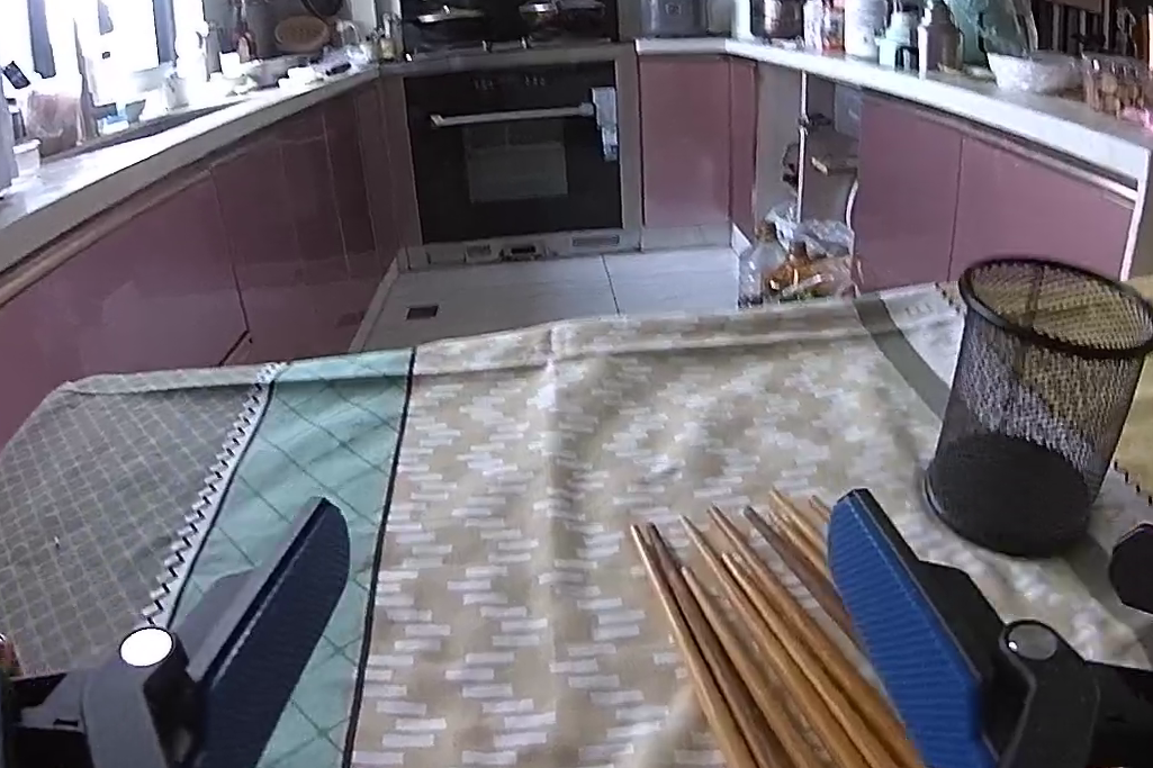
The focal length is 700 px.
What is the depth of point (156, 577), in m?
0.236
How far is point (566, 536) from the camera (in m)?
0.265
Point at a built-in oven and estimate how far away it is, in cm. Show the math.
Pixel: (515, 144)
Edges: (413, 163), (621, 147)
Apparent span = √((621 − 413)² + (163 − 147)²) = 209 px
True span ≈ 75.5 cm
Depth = focal length × true span / apparent span = 700 × 75.5 / 209 = 252.9 cm
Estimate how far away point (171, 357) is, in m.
0.872
